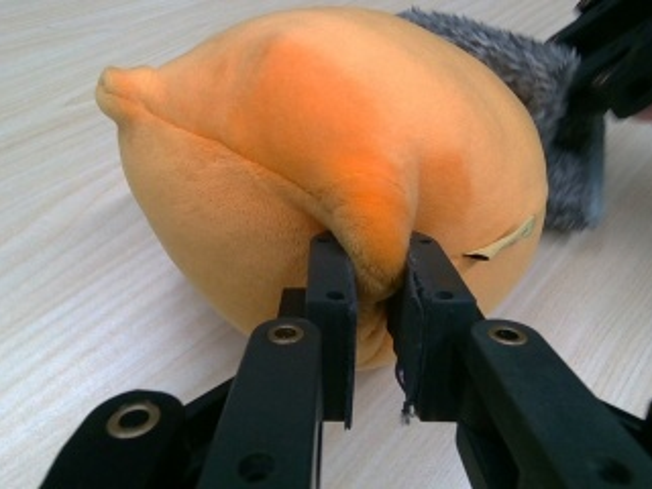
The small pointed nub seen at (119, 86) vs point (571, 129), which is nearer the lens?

The small pointed nub seen at (119, 86) is in front.

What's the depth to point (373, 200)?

Depth: 93 millimetres.

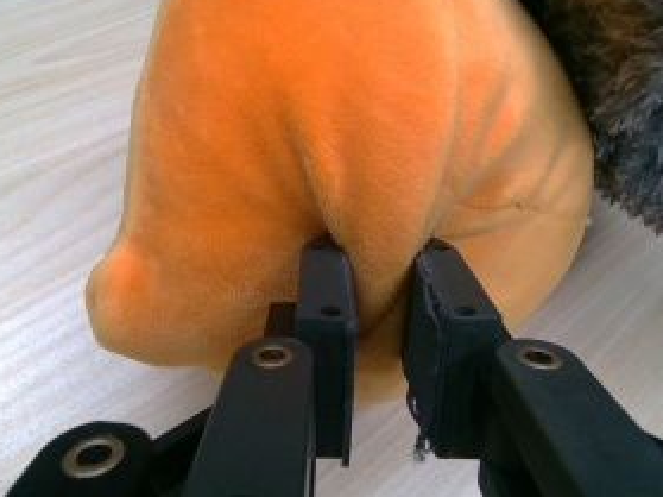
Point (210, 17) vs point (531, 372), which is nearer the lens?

Point (531, 372) is in front.

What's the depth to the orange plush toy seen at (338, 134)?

Depth: 106 millimetres.

